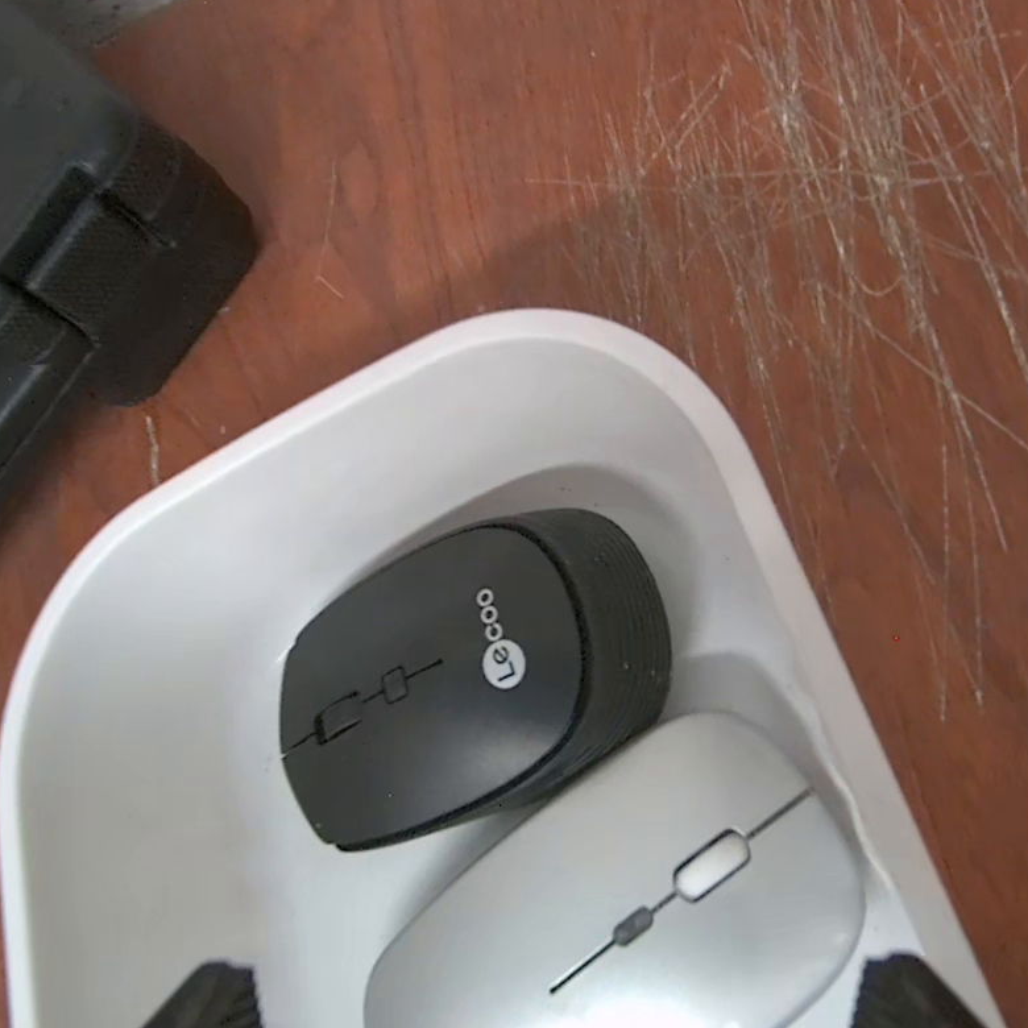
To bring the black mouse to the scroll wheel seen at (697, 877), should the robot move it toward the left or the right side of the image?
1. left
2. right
2.
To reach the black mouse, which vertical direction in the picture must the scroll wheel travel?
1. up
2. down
1.
